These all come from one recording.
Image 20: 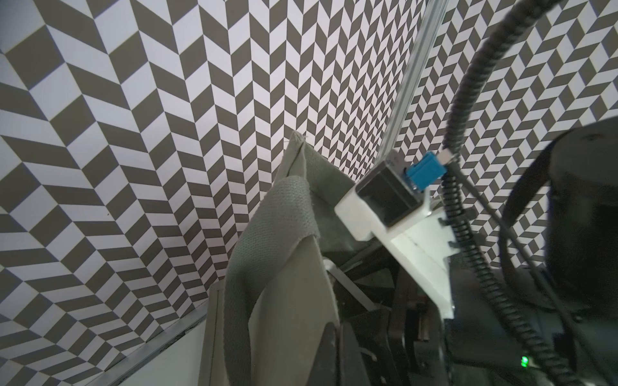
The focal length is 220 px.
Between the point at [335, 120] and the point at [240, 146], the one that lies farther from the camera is the point at [335, 120].
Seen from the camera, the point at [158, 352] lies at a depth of 34.7cm.
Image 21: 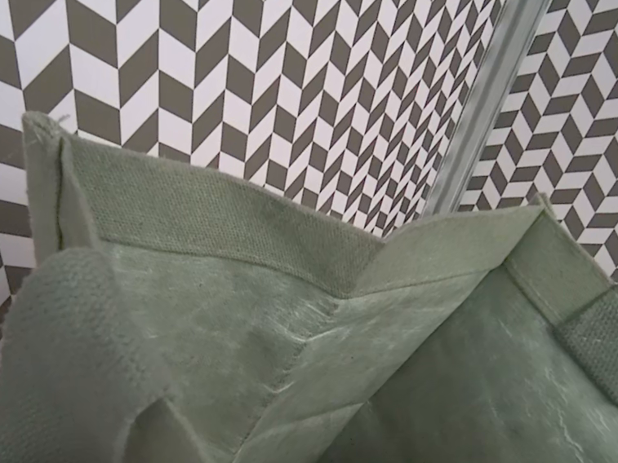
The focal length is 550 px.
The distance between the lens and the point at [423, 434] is 31.4cm.
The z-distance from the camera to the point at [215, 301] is 21.3cm.
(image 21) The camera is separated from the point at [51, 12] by 24.2cm.
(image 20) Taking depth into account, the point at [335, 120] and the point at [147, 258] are 37.1cm apart.
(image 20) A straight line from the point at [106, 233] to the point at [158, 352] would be 23.0cm long.
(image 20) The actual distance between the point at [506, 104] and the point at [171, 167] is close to 63.0cm.
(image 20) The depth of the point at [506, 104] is 46.5cm.
